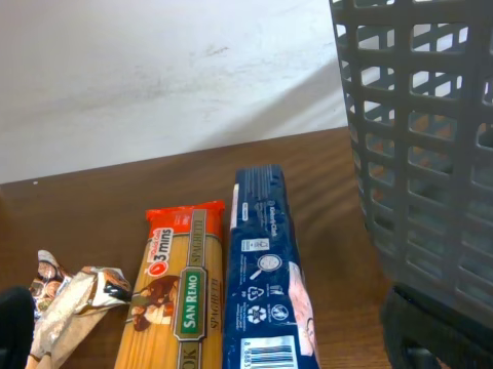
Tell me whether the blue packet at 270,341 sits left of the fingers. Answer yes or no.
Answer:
no
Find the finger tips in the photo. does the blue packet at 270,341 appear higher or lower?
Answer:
The blue packet at 270,341 is lower in the photo.
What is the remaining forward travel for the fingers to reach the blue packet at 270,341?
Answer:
6.1 cm.
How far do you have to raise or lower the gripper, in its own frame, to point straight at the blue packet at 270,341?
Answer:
That's 9.2 cm down, gripper frame.
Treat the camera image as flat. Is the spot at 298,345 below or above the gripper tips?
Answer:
In the camera image, the spot at 298,345 is below the gripper tips.
